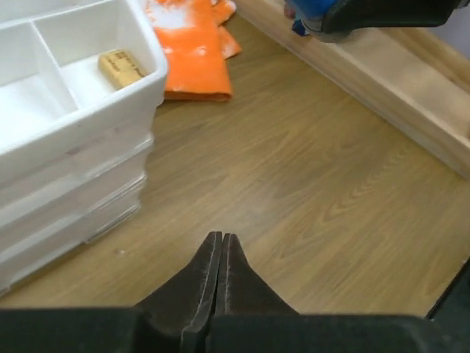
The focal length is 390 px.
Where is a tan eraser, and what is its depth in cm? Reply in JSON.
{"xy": [122, 71], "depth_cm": 27.6}
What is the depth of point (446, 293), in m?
0.560
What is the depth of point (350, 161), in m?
0.613
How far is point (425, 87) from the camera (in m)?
0.763
